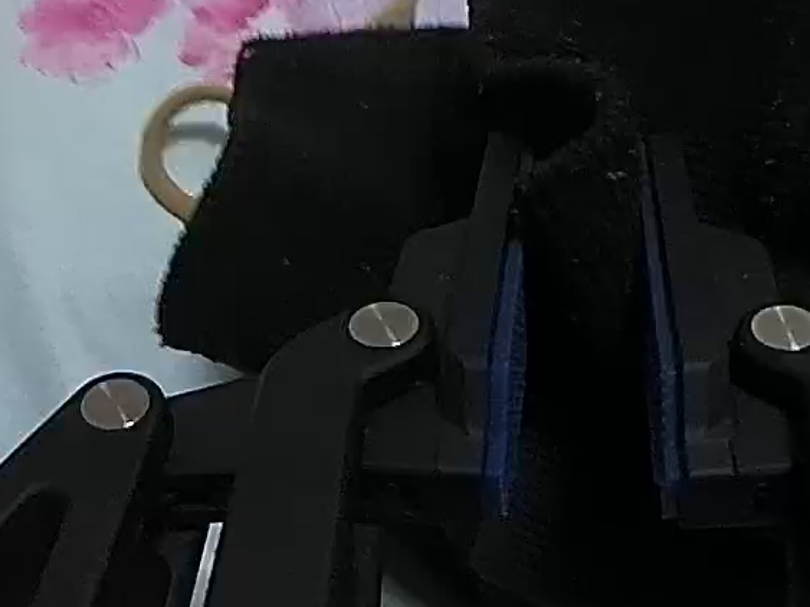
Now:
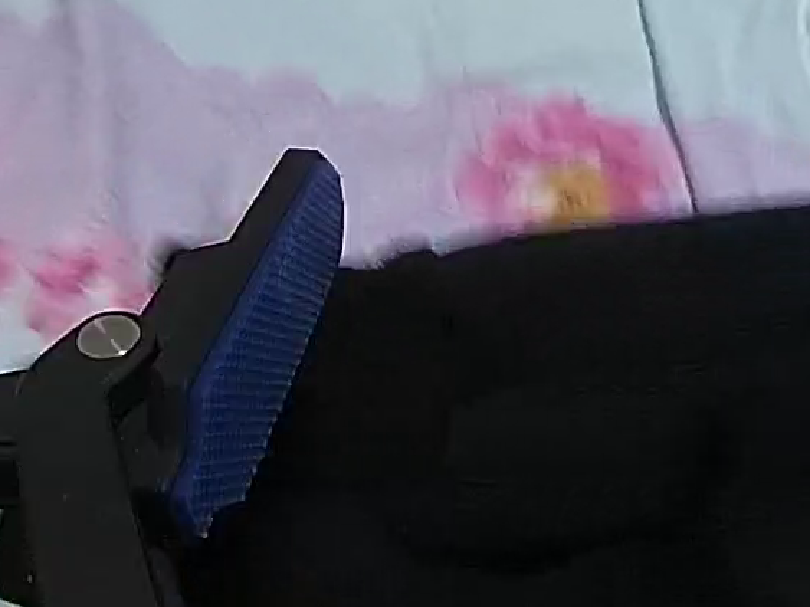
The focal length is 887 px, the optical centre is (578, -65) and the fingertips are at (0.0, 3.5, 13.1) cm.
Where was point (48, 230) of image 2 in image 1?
out of view
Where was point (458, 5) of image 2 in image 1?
out of view
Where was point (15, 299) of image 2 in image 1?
[168, 32]
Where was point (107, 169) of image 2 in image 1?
out of view
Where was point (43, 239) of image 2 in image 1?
out of view
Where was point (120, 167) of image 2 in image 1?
out of view
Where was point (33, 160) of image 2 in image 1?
out of view
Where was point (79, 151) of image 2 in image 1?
out of view
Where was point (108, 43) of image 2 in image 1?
out of view
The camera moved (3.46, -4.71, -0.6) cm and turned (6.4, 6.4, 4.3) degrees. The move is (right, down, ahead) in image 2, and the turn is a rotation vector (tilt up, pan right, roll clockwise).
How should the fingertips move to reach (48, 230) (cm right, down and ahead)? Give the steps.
In image 1: out of view, so can't triangulate
Depth ≈ 22.0 cm
Right of the camera ≈ -15.9 cm
Down from the camera ≈ 8.8 cm
Offset = (right, down, depth) - fingertips = (-15.9, 8.8, 22.0) - (0.0, 3.5, 13.1) = (-15.9, 5.3, 8.9) cm
Would the fingertips close on that exact spot? no
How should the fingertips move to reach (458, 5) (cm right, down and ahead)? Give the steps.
In image 1: out of view, so can't triangulate
Depth ≈ 36.3 cm
Right of the camera = (x - centre x) · depth / focal length = (458 - 578) · 36.3 / 887 = -4.9 cm
Down from the camera = (y - centre y) · depth / focal length = (5 - (-65)) · 36.3 / 887 = 2.9 cm
Offset = (right, down, depth) - fingertips = (-4.9, 2.9, 36.3) - (0.0, 3.5, 13.1) = (-4.9, -0.6, 23.2) cm
Would the fingertips close on that exact spot? no
